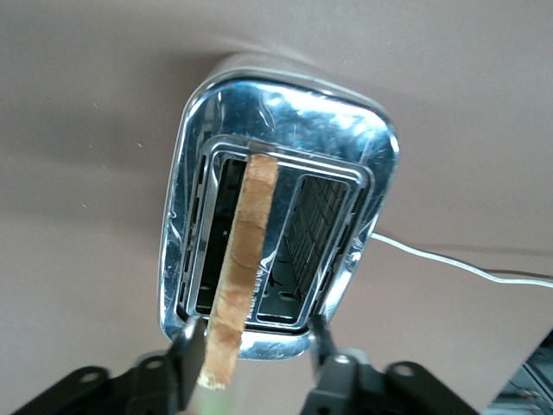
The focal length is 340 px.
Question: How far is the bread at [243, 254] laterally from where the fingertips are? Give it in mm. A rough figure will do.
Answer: left 9

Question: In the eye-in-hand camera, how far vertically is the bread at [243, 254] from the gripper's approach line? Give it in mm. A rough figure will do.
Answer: up 31

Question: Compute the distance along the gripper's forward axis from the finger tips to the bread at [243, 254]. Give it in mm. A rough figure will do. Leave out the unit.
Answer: 29

